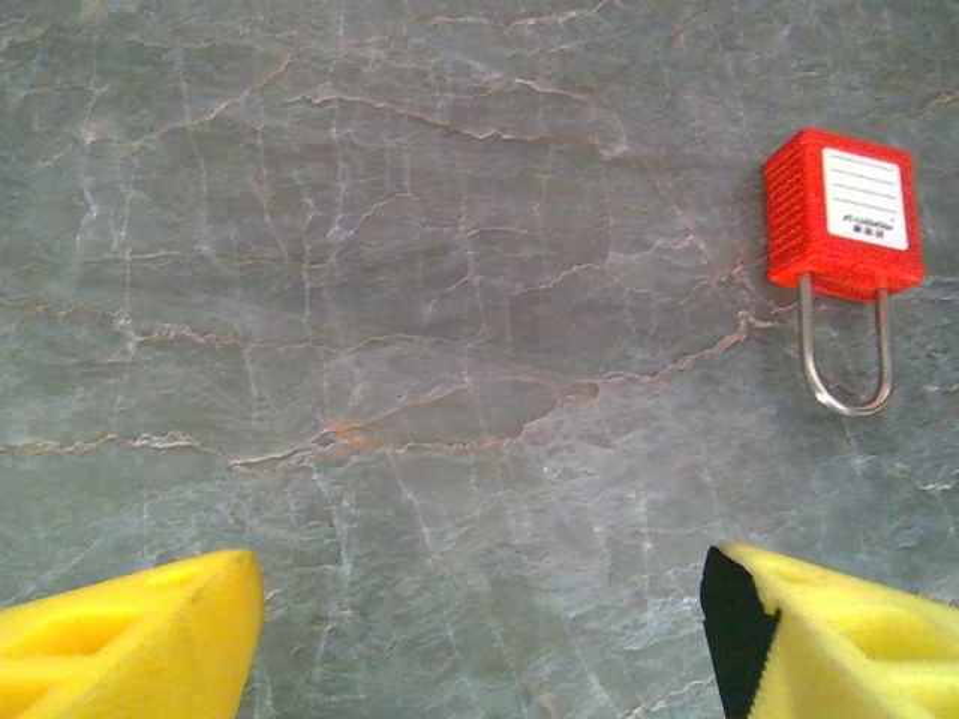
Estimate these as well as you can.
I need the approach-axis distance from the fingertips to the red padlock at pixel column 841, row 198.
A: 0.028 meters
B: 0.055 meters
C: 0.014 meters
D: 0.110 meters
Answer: D
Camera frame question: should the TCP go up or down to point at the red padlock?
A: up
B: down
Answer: A
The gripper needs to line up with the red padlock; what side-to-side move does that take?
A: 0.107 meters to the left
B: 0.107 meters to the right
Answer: B
